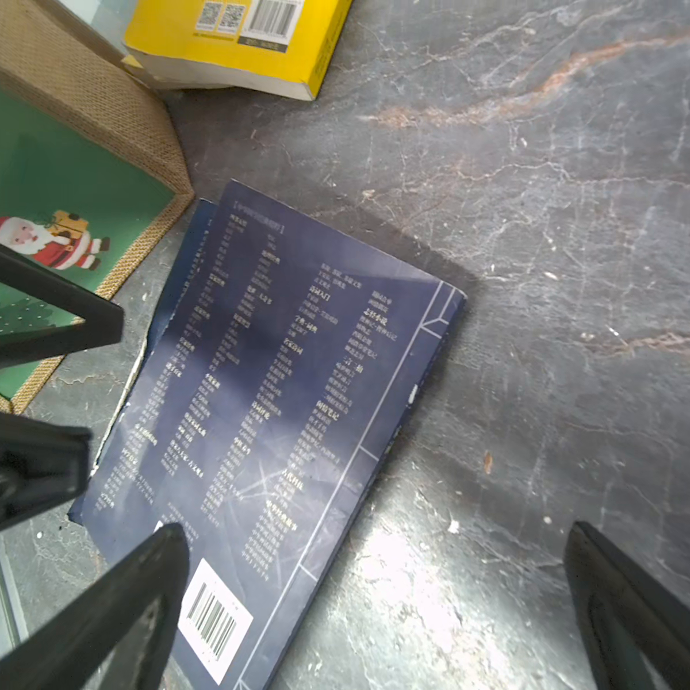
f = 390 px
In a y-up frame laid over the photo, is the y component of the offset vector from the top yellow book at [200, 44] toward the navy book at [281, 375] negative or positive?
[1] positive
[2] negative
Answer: [2]
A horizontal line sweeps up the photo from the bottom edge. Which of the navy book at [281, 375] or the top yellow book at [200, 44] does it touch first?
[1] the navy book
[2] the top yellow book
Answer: [1]
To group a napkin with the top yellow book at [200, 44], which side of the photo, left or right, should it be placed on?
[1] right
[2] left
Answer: [2]
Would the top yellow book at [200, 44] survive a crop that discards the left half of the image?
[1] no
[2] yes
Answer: [1]
